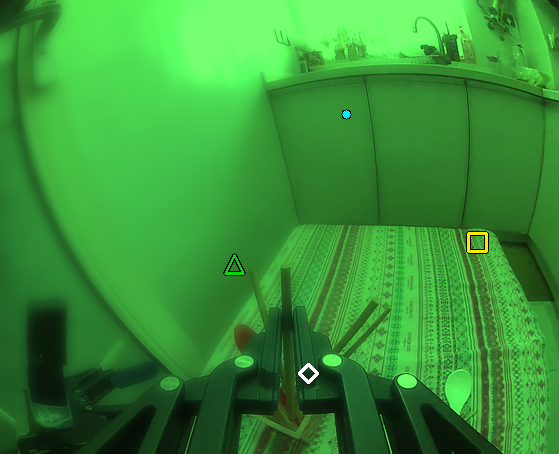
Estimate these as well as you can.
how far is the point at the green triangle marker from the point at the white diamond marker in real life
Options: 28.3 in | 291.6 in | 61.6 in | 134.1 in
28.3 in
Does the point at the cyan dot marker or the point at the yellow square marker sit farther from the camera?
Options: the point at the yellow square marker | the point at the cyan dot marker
the point at the cyan dot marker
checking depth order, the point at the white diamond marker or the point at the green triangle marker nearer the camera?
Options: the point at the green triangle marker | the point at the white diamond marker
the point at the white diamond marker
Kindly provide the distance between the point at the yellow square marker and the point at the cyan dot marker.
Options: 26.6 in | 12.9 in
26.6 in
